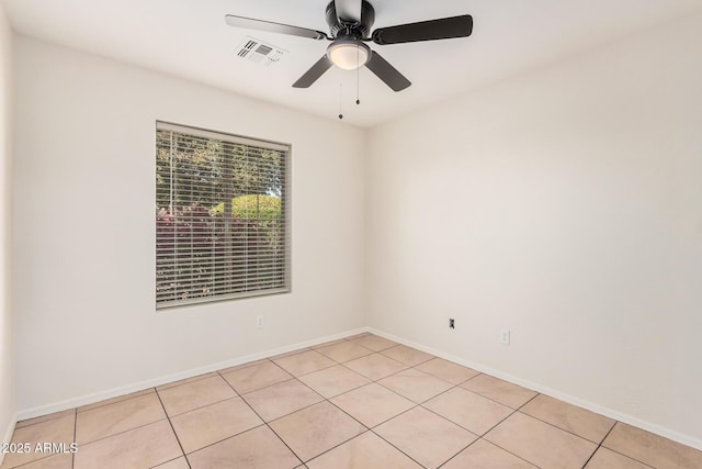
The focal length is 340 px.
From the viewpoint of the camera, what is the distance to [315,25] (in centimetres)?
221

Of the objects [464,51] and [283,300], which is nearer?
[464,51]

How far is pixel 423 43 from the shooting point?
239 cm

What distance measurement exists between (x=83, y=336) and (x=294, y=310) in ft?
5.90

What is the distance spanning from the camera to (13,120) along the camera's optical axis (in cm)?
227

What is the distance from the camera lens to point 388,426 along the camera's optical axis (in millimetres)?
2266

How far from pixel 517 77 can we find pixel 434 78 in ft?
2.23

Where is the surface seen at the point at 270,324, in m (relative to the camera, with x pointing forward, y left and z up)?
(3.52, 0.83, -0.92)

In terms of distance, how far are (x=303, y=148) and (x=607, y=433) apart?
346 centimetres

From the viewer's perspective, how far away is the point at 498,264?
3.03 meters

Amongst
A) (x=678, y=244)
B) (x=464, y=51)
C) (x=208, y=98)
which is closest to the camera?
(x=678, y=244)

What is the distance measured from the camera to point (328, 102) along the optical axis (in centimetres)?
346

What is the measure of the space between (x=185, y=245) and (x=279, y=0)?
6.80 feet

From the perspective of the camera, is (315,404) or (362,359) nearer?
(315,404)

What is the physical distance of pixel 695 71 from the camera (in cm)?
207

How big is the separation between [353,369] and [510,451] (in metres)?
1.49

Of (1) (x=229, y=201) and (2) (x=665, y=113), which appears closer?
(2) (x=665, y=113)

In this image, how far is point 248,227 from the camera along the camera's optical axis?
346 centimetres

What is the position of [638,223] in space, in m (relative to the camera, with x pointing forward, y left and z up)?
(2.27, -1.90, 0.07)

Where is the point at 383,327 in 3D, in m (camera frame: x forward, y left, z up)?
(4.18, -0.39, -1.13)

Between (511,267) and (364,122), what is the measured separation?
2335mm

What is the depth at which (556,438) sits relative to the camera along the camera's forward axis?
2.14 metres

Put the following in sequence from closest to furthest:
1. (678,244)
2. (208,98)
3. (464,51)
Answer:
(678,244) → (464,51) → (208,98)
